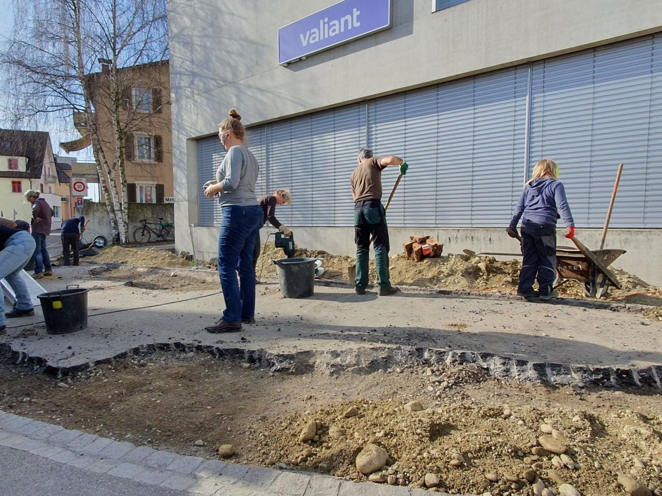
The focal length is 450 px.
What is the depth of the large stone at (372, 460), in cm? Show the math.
Endpoints: (355, 457), (388, 457)
Real size ~ 15.8 cm
Size in pixels = 388 - 355 = 33 px
Distance = focal length * real size / size in pixels = 450 * 15.8 / 33 = 215.5 cm
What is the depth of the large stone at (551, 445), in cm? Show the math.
Endpoints: (538, 437), (567, 451)
Real size ~ 15.4 cm
Size in pixels = sqrt((567 - 538)**2 + (451 - 437)**2) = 32 px
Distance = focal length * real size / size in pixels = 450 * 15.4 / 32 = 216.6 cm
